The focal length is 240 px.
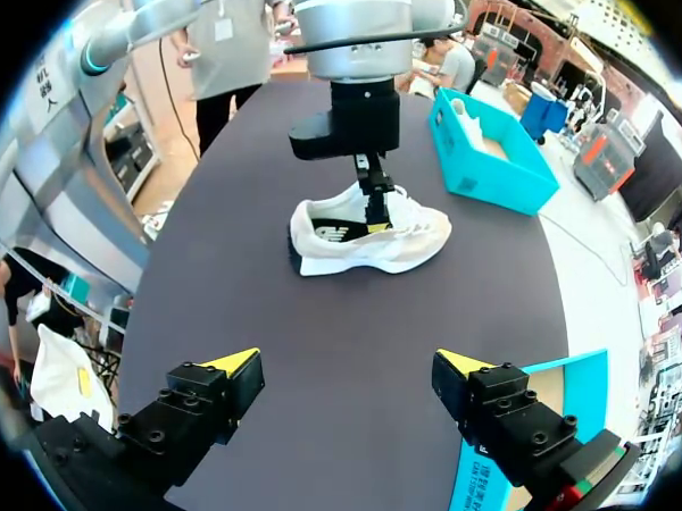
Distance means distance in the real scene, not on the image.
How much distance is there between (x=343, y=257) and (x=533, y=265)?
471 mm

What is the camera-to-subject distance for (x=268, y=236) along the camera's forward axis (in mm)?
432

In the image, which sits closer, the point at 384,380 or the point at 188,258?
the point at 384,380

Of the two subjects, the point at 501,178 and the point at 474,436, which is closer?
the point at 474,436

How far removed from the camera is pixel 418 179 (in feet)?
1.75

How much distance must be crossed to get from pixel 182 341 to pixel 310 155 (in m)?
0.36

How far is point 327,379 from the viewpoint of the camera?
32.2cm

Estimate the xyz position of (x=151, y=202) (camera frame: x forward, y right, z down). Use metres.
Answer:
(1.400, -1.470, -0.429)

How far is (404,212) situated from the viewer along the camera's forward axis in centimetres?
36.7

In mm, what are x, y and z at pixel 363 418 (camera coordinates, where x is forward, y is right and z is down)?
(295, 31, 242)

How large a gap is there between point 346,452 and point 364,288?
27.1cm

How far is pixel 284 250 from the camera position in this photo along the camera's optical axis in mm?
421

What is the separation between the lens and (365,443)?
27.5cm

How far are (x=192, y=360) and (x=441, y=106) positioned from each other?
2.790 feet

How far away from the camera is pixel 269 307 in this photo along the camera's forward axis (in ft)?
1.21

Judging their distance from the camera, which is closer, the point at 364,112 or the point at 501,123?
the point at 364,112

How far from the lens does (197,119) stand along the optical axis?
87.5cm

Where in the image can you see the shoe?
(367,235)
